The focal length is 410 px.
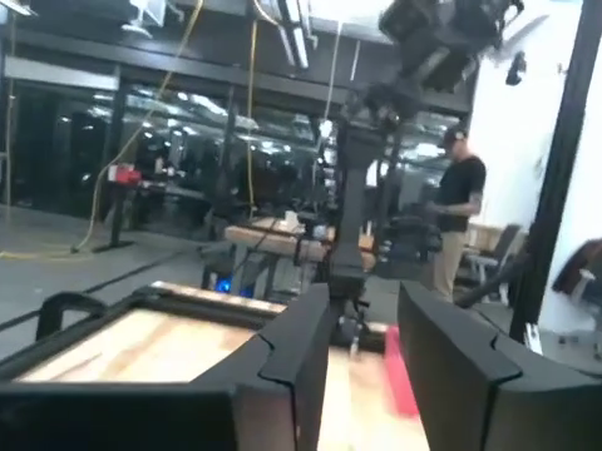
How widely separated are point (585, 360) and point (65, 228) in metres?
6.124

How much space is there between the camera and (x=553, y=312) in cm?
416.0

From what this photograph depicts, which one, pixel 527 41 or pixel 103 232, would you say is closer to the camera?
pixel 527 41

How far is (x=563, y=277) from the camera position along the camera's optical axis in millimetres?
4136

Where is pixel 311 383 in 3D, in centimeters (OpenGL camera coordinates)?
(0.2, -2.9, -7.3)

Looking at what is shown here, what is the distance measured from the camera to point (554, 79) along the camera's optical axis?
4.146 m

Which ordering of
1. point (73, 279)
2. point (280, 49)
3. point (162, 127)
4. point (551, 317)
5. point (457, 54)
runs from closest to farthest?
point (457, 54), point (73, 279), point (551, 317), point (280, 49), point (162, 127)

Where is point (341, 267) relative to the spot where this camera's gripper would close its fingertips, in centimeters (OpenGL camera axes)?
(5.8, -5.7, -63.6)

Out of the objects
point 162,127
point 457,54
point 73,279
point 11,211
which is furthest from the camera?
point 11,211

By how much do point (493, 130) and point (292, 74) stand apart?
7.767ft

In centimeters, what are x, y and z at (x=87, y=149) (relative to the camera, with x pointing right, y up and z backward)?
(-269.2, 95.8, -532.5)

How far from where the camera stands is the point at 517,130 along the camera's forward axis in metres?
4.289

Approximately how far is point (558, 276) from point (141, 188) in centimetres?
494.7

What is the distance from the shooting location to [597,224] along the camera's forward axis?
4039 millimetres

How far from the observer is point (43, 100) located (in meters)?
5.336

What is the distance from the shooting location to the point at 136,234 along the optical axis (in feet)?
17.861

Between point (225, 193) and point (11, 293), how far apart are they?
2.407 metres

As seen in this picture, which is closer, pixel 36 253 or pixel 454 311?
pixel 454 311

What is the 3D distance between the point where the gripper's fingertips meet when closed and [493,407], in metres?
0.054

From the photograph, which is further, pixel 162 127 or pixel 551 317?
pixel 162 127

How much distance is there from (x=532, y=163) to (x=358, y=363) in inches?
174.73

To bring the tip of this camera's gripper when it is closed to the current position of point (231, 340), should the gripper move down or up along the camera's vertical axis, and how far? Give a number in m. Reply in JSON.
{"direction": "down", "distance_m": 0.181}

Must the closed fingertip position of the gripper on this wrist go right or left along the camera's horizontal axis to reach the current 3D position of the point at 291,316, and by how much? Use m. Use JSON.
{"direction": "left", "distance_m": 0.020}

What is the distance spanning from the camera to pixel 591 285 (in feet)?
13.248

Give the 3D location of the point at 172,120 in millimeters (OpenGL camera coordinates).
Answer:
(-1562, 1280, -5098)

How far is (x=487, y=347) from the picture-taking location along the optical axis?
0.066 meters

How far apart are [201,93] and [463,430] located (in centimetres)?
533.9
